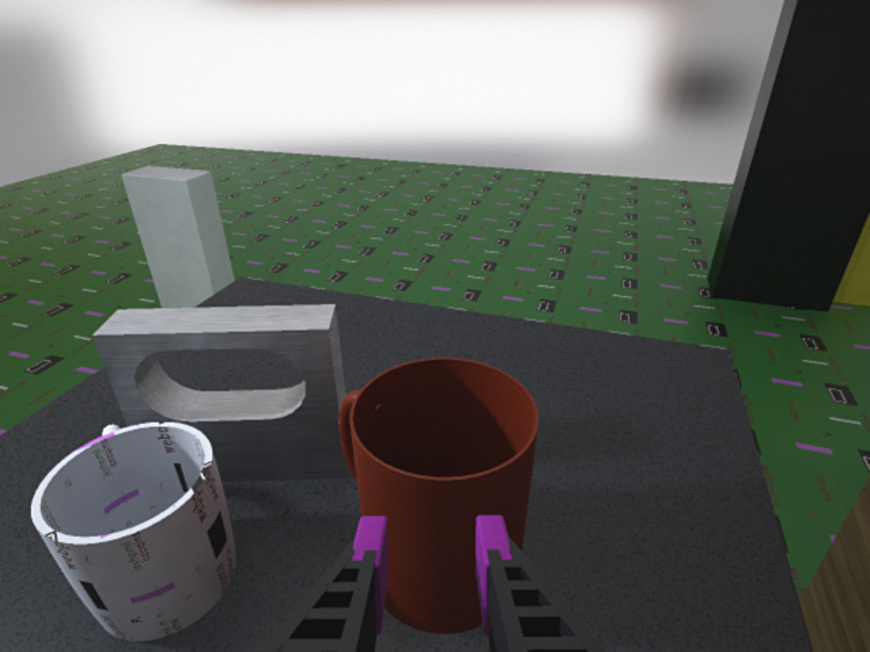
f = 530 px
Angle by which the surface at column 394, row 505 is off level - 90 deg
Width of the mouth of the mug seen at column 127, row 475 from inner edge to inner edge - 7.4 centimetres
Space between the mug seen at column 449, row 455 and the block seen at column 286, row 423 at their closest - 1.9 centimetres
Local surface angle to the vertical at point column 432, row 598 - 1 deg
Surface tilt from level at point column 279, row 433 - 90 deg
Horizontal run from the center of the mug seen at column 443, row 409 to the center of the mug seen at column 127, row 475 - 16.0 centimetres
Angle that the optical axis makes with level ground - 30 deg
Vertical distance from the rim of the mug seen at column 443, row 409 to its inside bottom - 10.5 centimetres
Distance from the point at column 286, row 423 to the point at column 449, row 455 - 10.8 centimetres
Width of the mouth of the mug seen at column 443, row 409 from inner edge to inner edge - 8.8 centimetres
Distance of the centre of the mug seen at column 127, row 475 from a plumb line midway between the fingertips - 18.5 centimetres
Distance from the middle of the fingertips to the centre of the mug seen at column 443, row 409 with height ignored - 11.3 centimetres
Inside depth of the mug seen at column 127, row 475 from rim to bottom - 7.9 centimetres
